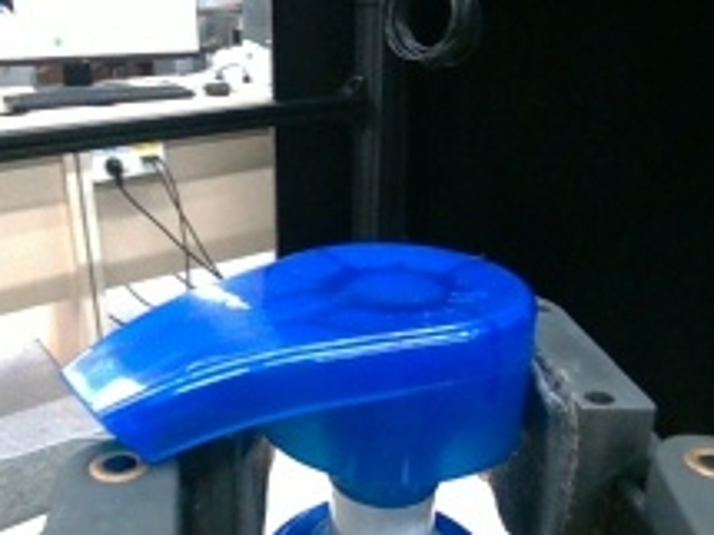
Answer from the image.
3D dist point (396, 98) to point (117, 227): 0.73 m
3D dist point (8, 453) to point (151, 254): 0.58 m
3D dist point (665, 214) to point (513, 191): 0.28 m
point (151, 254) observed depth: 1.76 m
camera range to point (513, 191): 1.32 m
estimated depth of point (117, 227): 1.68 m
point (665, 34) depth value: 1.06 m
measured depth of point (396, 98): 1.40 m
